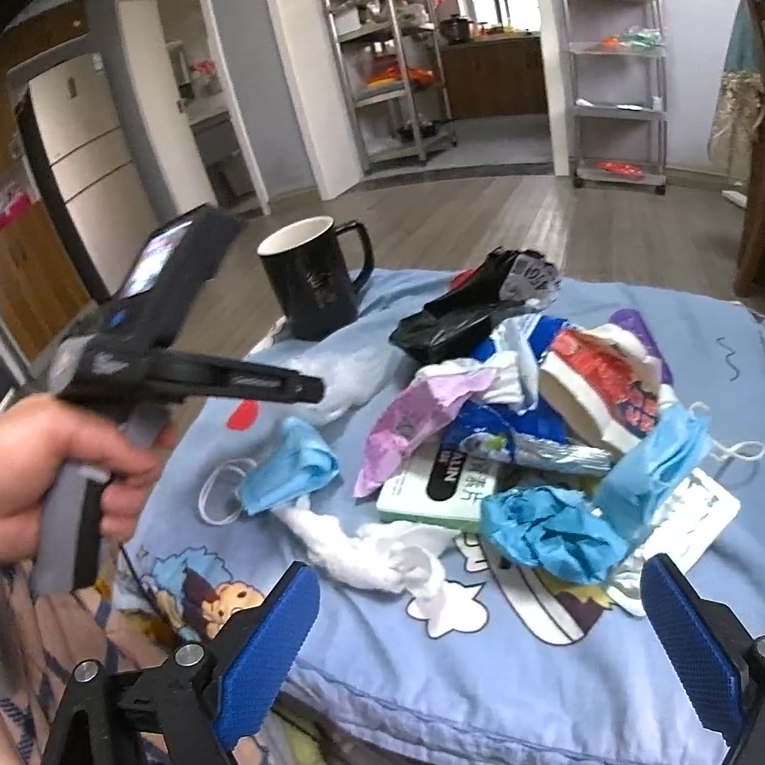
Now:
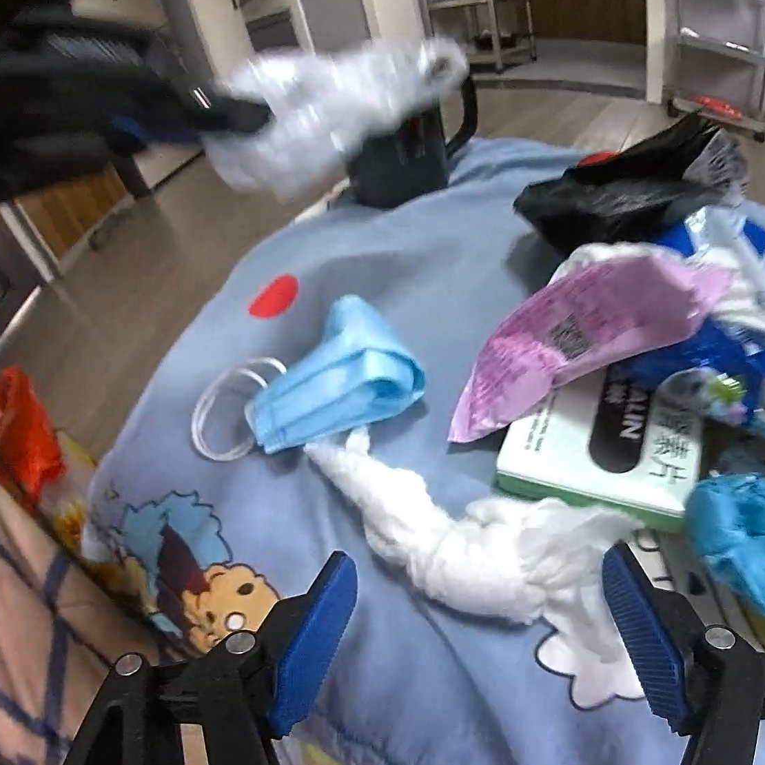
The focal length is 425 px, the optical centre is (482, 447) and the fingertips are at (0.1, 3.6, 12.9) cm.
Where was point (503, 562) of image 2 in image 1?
[373, 554]
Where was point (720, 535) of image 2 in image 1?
[491, 525]
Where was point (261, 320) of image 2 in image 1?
[236, 432]
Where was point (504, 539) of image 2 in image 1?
[371, 545]
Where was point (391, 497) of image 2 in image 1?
[316, 530]
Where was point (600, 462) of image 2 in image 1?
[433, 496]
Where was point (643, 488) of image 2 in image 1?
[458, 508]
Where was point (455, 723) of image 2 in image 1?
[361, 651]
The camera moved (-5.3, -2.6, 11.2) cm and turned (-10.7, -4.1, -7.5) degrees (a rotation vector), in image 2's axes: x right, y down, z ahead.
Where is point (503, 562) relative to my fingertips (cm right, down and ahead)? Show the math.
Same point in image 1: (373, 554)
Lens distortion: small
Corrected for the turn = (373, 554) rotated by (10.7, 4.1, 7.5) degrees = (400, 459)
Disparity in x = 400 − 503 = -103 px
Pixels from centre = 400 − 482 = -82 px
Depth = (focal length × move right − pixels from centre × move ahead) / disparity = (425 × (-5.3) − (-82) × 11.2) / (-103) = (-2252.5 − (-918.4)) / (-103) = -1334.1 / (-103) = 13.0 cm
Right of the camera = (x − centre x) × depth / focal length = (503 − 482) × 13.0 / 425 = 0.6 cm
Down from the camera = (y − centre y) × depth / focal length = (562 − 447) × 13.0 / 425 = 3.5 cm
Offset = (right, down, depth) − fingertips = (0.6, 3.5, 13.0) − (0.1, 3.6, 12.9) = (0.5, -0.1, 0.1) cm
Would closing now pinch that exact spot? yes
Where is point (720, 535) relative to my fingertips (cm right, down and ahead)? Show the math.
Same point in image 1: (491, 525)
Lens distortion: too large to triangulate
Depth by eye ≈ 11.3 cm
Right of the camera ≈ 7.2 cm
Down from the camera ≈ 2.7 cm
Offset = (right, down, depth) − fingertips = (7.2, 2.7, 11.3) − (0.1, 3.6, 12.9) = (7.1, -0.9, -1.6) cm
Would closing now pinch that exact spot? no
